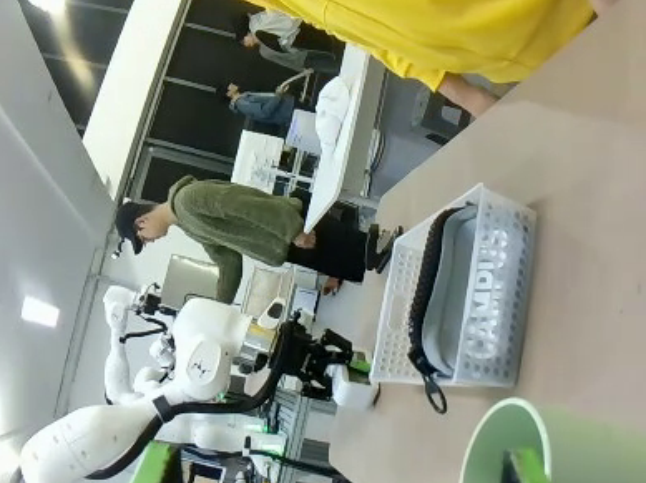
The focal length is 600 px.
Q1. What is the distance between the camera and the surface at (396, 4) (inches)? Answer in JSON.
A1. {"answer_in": 27.0}

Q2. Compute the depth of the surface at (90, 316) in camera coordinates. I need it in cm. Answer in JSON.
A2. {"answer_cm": 517.5}

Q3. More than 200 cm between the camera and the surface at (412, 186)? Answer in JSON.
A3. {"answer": false}

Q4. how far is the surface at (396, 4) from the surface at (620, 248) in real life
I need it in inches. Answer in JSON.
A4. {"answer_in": 15.7}

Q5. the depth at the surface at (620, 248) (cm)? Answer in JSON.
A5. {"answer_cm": 46.4}

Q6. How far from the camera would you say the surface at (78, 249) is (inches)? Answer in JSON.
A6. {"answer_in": 196.4}

